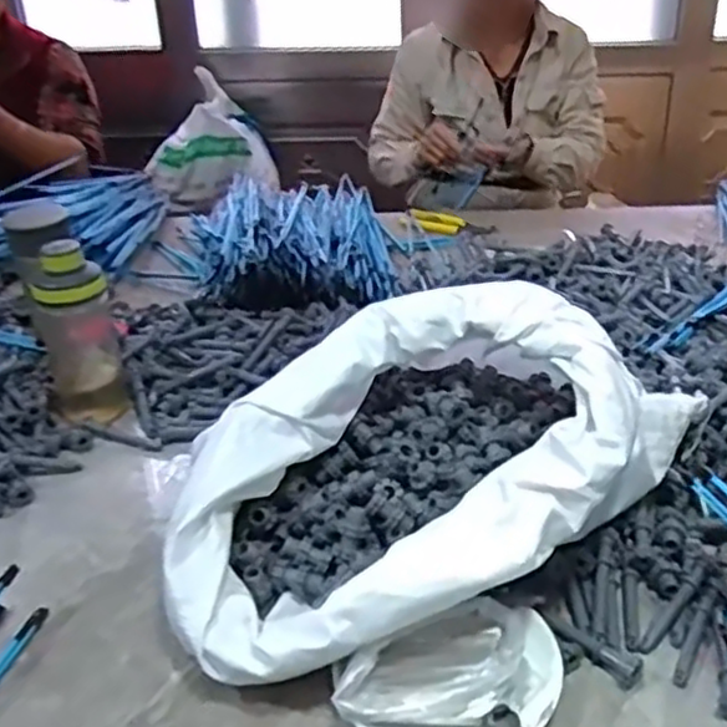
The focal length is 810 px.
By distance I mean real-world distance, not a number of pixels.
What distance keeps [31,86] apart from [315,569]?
5.310 ft

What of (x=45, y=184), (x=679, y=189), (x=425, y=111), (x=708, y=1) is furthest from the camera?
(x=679, y=189)

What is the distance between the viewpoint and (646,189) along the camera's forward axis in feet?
8.178

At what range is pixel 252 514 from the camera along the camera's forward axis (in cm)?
66.5

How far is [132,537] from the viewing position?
75.3 cm

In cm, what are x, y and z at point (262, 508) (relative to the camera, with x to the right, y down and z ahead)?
(-8.1, 11.7, 66.7)

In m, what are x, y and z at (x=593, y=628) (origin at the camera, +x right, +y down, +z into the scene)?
(0.172, 0.197, 0.605)

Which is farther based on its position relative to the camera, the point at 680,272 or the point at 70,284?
the point at 680,272

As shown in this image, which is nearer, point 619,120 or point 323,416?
point 323,416

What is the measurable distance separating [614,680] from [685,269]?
0.653m

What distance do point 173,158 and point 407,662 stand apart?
169.8cm

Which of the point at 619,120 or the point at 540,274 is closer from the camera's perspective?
the point at 540,274

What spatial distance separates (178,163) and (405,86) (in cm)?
62.1

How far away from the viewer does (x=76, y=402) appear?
2.964ft

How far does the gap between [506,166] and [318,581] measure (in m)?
0.988

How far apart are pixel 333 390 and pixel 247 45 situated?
2137mm

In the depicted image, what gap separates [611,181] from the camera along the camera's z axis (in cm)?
248.0

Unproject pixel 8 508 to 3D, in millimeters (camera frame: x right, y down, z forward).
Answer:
(-327, 133, 779)

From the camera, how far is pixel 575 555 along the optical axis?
0.645 m

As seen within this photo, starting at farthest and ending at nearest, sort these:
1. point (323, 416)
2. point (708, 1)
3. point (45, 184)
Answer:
point (708, 1) > point (45, 184) > point (323, 416)

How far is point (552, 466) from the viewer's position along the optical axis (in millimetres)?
582

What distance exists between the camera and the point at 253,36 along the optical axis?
2521 millimetres

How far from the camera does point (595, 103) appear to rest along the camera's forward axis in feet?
5.614
